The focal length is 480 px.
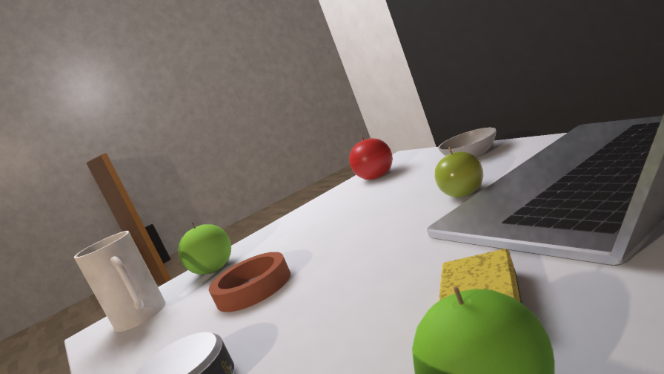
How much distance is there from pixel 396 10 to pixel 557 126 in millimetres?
414

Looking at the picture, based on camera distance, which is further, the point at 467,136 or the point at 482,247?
the point at 467,136

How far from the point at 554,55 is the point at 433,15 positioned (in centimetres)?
26.2

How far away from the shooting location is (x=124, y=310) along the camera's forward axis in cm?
63.3

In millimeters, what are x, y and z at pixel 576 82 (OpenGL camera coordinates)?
(403, 172, -790)

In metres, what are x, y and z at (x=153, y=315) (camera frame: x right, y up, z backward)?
(-0.242, -0.174, -0.651)

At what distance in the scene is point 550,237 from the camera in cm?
41.7

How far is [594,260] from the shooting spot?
0.37 m

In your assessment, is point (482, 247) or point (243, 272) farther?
point (243, 272)

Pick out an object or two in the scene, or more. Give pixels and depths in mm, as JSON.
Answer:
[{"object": "laptop", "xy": [573, 197], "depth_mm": 471}, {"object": "mug", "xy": [113, 286], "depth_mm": 625}, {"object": "bowl", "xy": [470, 139], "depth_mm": 821}]

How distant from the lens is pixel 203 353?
40.9 cm

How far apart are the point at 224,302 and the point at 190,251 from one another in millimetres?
161

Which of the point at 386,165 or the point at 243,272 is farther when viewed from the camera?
the point at 386,165

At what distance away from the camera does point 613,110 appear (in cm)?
76.2

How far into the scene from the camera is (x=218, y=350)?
0.41 meters

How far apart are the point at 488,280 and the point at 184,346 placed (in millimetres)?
274

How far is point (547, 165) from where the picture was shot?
1.912 ft

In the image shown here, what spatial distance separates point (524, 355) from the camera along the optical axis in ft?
0.78
